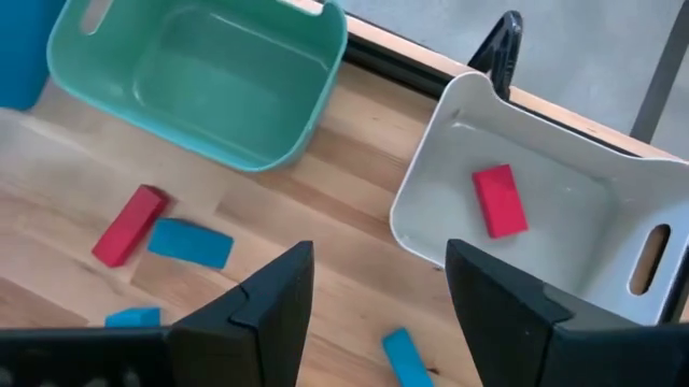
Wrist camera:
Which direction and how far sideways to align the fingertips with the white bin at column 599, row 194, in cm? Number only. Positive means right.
+21.9
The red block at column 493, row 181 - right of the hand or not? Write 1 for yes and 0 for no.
1
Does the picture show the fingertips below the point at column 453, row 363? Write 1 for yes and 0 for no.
0
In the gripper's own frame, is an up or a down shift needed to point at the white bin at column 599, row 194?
down
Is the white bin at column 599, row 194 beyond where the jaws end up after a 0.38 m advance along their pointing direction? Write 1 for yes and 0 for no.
0
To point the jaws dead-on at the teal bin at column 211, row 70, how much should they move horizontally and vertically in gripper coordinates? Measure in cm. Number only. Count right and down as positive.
(-14.5, -5.1)
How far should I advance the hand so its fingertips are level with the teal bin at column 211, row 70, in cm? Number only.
26.2
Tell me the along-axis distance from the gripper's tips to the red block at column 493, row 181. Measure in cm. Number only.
20.0
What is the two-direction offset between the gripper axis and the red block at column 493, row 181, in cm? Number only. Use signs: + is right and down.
(+11.6, +4.1)
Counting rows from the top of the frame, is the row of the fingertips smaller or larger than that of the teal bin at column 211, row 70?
larger
